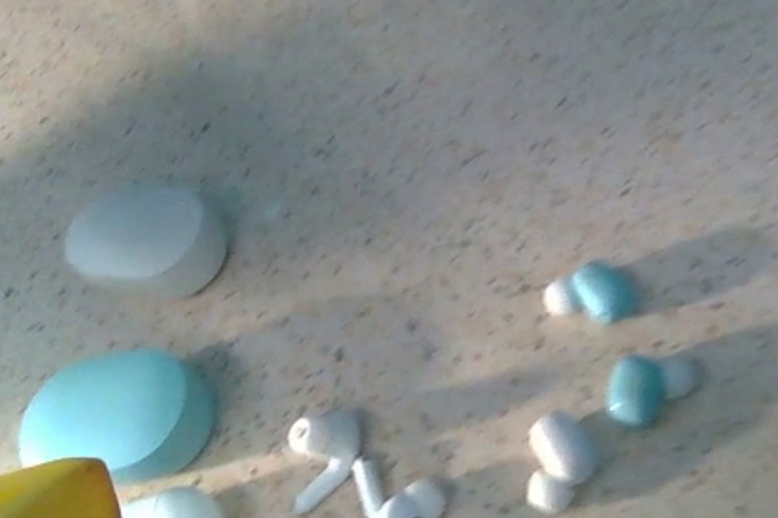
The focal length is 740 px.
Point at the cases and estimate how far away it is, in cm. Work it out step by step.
Pixel: (116, 413)
Endpoints: (34, 397), (212, 428)
Size in pixels = sqrt((212 - 34)**2 + (428 - 397)**2) = 181 px
True size ~ 6.0 cm
Distance from the camera = focal length * true size / size in pixels = 740 * 6.0 / 181 = 24.5 cm
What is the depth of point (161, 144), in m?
0.330
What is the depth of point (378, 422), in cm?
23.7
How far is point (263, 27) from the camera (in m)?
0.356
